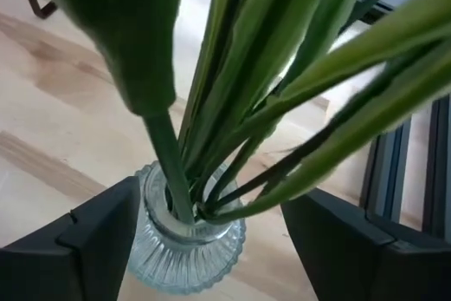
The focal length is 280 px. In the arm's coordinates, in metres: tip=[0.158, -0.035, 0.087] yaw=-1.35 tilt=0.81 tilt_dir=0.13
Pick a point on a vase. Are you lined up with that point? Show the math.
Vase: at (185, 254)
Spot straight below the gripper: (217, 190)
Error right in the image ≈ -0.010 m
Error up in the image ≈ -0.021 m
Image right, in the arm's axes = (cos(yaw), sin(yaw)) = (cos(-1.35), sin(-1.35)) = (0.219, -0.976)
Image up, in the arm's axes = (-sin(yaw), cos(yaw)) = (0.976, 0.219)
Move = error right × image right + error up × image up = -0.010 × (0.219, -0.976) + (-0.021) × (0.976, 0.219) = (-0.023, 0.005) m
New position = tip + move = (0.158, -0.035) + (-0.023, 0.005) = (0.135, -0.030) m
Distance to move = √((-0.023)² + 0.005²) = 0.024 m
Lined up (within 0.02 m)? 0.024 ≥ 0.02, so no
